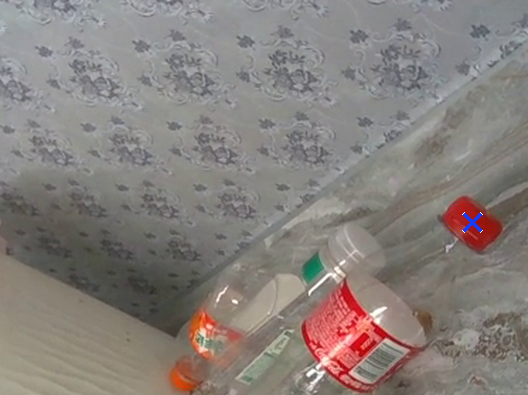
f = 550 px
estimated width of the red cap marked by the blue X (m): 0.030
